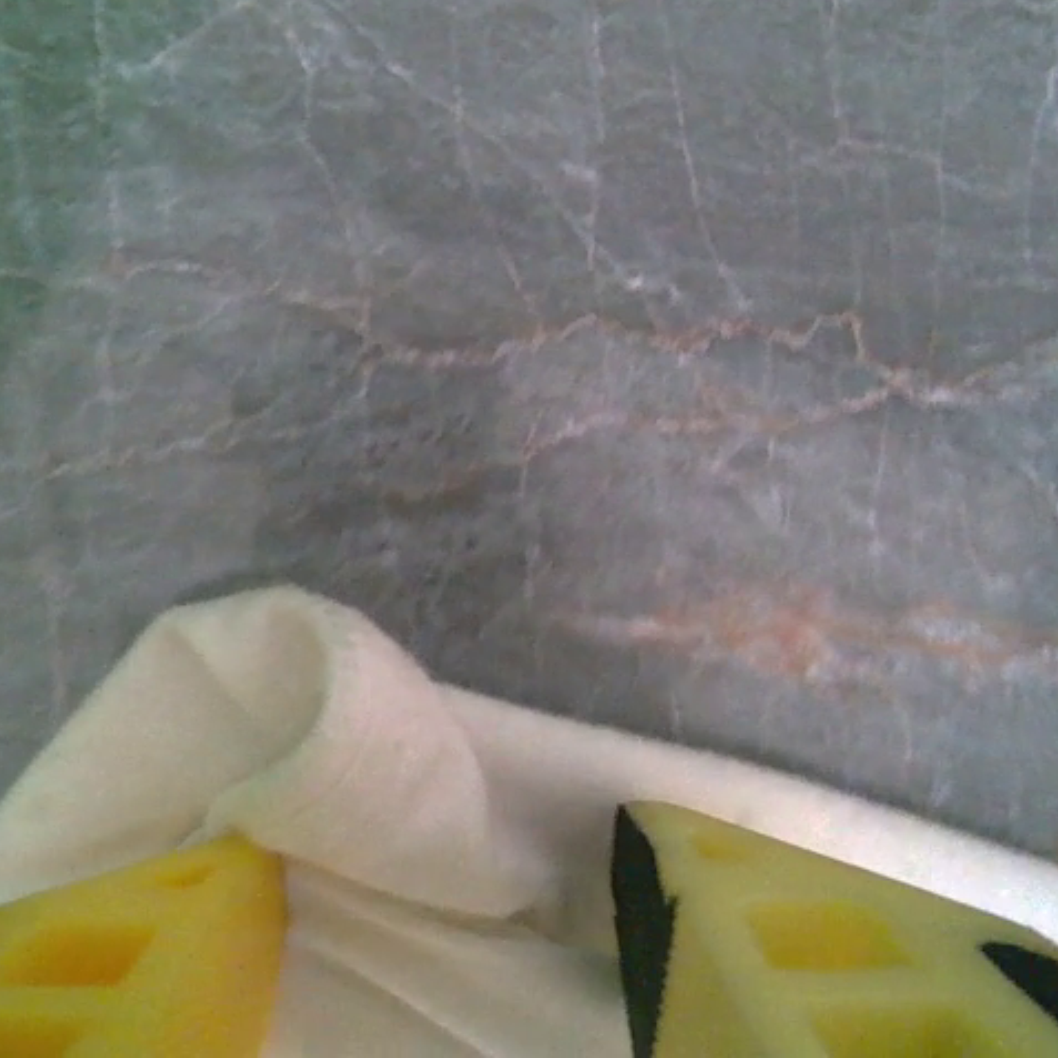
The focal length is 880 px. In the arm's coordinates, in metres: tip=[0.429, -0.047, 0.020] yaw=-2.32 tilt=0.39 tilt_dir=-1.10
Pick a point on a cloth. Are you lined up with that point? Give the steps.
Cloth: pixel (435, 815)
Going straight down, the gripper lands at: (443, 850)
Error right in the image ~ -0.002 m
Error up in the image ~ 0.006 m
Image right, in the arm's axes = (cos(yaw), sin(yaw)) = (cos(-2.32), sin(-2.32)) = (-0.681, -0.732)
Image up, in the arm's axes = (-sin(yaw), cos(yaw)) = (0.732, -0.681)
Move = error right * image right + error up * image up = -0.002 * (-0.681, -0.732) + 0.006 * (0.732, -0.681) = (0.006, -0.003) m
Goal = tip + move = (0.429, -0.047) + (0.006, -0.003) = (0.435, -0.050) m
Distance to move = sqrt(0.006**2 + (-0.003)**2) = 0.007 m
Lined up (within 0.02 m)? 0.007 < 0.02, so yes
